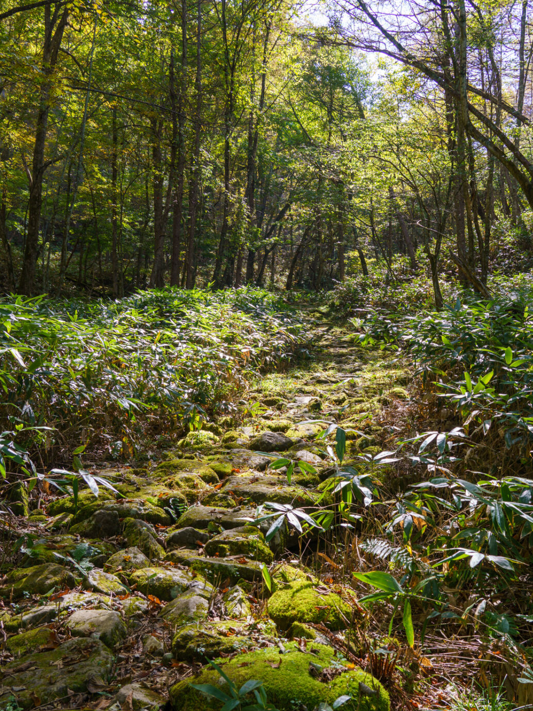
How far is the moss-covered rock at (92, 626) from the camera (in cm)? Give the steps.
Edges: (69, 616), (126, 634)
True size ~ 27.5 cm
Apparent size = sqrt((126 - 69)**2 + (634 - 616)**2) = 60 px
Focal length ~ 500 px
Distance from the camera = focal length * true size / apparent size = 500 * 27.5 / 60 = 229.2 cm
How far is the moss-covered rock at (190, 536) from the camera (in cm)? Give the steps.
Edges: (165, 539), (209, 536)
True size ~ 29.5 cm
Apparent size = sqrt((209 - 165)**2 + (539 - 536)**2) = 44 px
Distance from the camera = focal length * true size / apparent size = 500 * 29.5 / 44 = 335.2 cm
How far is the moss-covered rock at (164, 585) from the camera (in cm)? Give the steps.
Edges: (131, 574), (185, 589)
True size ~ 31.4 cm
Apparent size = sqrt((185 - 131)**2 + (589 - 574)**2) = 56 px
Distance from the camera = focal length * true size / apparent size = 500 * 31.4 / 56 = 280.4 cm
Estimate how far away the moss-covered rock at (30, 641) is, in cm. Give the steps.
Edges: (5, 648), (55, 634)
True size ~ 22.6 cm
Apparent size = sqrt((55 - 5)**2 + (648 - 634)**2) = 52 px
Distance from the camera = focal length * true size / apparent size = 500 * 22.6 / 52 = 217.3 cm
